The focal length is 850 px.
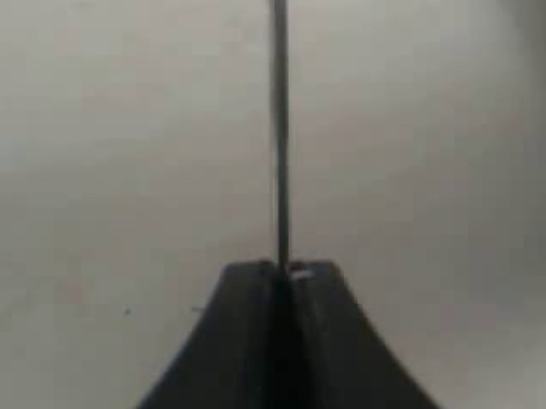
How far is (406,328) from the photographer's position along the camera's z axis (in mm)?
211

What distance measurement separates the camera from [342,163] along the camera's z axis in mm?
215

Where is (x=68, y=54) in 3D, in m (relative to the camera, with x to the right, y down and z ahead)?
(-0.053, -0.039, 0.216)

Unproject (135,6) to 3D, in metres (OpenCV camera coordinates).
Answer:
(-0.036, -0.052, 0.218)

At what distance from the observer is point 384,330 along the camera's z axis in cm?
21.1

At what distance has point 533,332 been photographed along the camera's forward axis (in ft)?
0.694

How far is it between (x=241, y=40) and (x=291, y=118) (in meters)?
0.024

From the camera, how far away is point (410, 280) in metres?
0.212

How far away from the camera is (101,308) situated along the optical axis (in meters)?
0.209

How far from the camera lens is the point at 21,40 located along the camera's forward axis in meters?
0.216

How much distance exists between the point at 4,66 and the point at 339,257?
98 millimetres

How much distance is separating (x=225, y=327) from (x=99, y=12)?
14.1 centimetres

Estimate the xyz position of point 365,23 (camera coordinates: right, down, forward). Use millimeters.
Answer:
(24, -47, 219)

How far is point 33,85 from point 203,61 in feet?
0.142

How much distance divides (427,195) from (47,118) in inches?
3.85

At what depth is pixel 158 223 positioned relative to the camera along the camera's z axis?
212 millimetres

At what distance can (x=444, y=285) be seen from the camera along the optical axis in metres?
0.212

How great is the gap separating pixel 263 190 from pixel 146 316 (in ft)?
0.136
